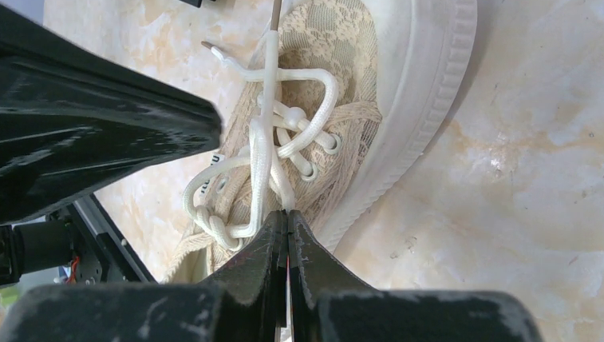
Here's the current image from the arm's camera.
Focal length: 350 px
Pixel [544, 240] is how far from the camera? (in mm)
Depth: 142 mm.

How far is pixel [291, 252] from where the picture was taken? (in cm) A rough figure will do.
Approximately 10 cm.

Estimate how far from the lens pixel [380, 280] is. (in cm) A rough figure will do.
About 19 cm from the camera.

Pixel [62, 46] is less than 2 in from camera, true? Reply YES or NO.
NO

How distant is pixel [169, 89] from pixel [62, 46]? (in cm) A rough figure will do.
I get 3 cm.

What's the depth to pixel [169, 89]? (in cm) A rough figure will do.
I'd say 11 cm.

